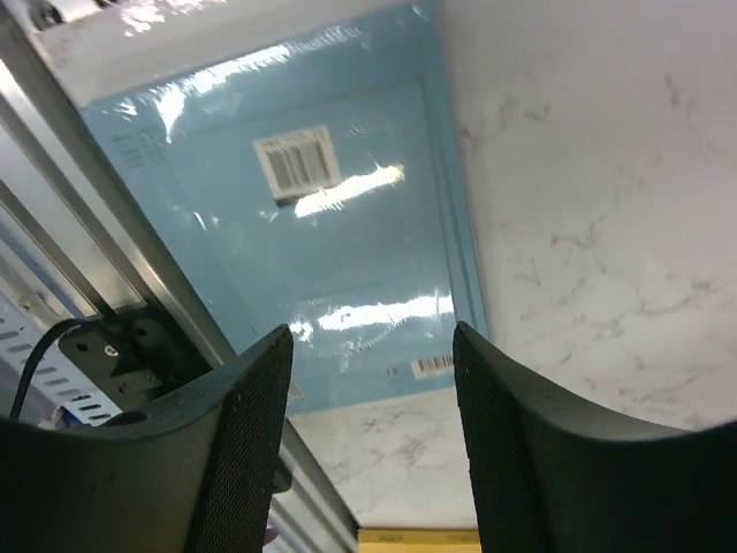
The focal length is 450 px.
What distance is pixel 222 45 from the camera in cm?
17.6

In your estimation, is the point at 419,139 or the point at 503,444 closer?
the point at 503,444

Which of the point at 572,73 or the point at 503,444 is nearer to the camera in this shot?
the point at 503,444

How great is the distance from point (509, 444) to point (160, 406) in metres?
0.067

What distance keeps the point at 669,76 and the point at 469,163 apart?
9.1 centimetres

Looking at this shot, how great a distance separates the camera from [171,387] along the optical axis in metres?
0.284

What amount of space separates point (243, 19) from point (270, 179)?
6.5cm

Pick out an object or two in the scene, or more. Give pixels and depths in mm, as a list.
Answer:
- light blue book [323,230]: 223 mm

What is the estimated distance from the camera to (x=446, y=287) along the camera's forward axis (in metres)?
0.246

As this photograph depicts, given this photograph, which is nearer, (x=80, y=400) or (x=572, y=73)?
(x=572, y=73)

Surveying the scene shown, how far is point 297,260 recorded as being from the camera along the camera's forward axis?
23.4 cm

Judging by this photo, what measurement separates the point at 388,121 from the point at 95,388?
10.29 inches

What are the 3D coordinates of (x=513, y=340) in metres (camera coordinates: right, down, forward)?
(0.086, 0.039, 0.284)

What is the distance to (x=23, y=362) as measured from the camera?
28.2 cm

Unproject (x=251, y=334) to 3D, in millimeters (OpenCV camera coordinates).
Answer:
(-73, 33, 264)

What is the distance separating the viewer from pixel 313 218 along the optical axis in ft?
0.718

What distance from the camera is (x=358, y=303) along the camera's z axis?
0.825ft

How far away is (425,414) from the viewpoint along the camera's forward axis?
326mm
